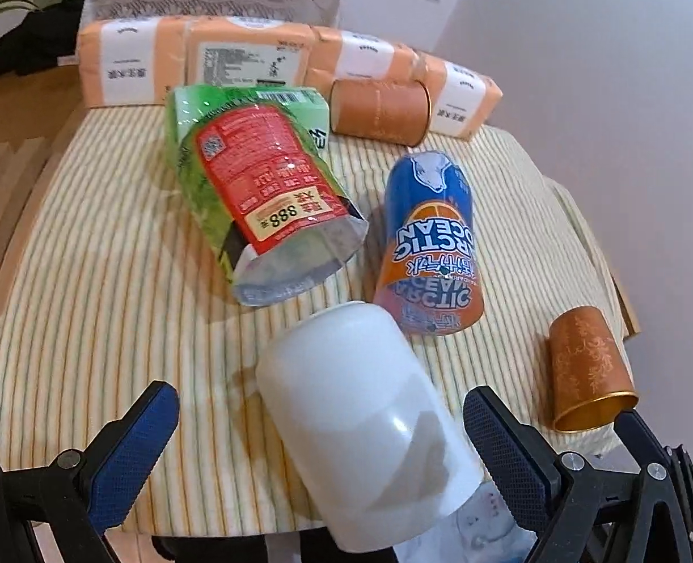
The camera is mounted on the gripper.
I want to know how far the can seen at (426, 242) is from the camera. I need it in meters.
Around 0.194 m.
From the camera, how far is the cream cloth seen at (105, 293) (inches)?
Roughly 6.9 in.
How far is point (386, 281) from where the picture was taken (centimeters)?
I'd estimate 19.5 cm.
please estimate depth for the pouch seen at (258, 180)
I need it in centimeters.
Looks like 15.4 cm.
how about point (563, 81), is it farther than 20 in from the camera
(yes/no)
Yes
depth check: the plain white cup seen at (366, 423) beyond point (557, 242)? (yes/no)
No
